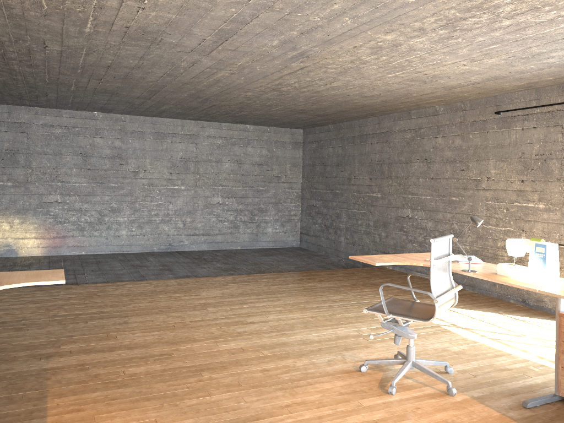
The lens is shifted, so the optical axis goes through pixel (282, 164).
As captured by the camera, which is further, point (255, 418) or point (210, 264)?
point (210, 264)

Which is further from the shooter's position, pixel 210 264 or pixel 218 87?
pixel 210 264

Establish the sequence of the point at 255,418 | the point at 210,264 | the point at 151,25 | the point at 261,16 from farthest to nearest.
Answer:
the point at 210,264
the point at 151,25
the point at 261,16
the point at 255,418

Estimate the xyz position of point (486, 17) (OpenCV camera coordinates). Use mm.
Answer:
(1391, -1001, 3313)

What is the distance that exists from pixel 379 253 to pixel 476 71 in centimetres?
406

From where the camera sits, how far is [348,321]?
188 inches

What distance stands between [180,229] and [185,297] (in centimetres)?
416

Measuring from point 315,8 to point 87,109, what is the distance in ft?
21.1

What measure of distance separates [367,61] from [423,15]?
1307 millimetres

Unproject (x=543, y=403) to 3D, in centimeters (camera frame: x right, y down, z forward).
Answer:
(165, 150, 306)

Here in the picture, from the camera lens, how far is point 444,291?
331 cm

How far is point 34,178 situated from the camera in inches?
334

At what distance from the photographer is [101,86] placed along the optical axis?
20.8ft

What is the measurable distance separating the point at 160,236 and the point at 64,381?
6.29 metres

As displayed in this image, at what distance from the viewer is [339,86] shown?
5.86 metres

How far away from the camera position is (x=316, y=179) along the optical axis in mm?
10149

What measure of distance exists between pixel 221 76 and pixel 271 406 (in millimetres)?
3611

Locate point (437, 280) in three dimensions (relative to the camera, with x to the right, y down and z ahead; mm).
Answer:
(1046, 778, 3268)

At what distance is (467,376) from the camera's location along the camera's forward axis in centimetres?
348

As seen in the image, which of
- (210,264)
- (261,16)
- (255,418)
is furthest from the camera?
(210,264)

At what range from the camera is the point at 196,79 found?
5695mm

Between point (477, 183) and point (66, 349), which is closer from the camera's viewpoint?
point (66, 349)

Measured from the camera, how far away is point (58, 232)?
864cm
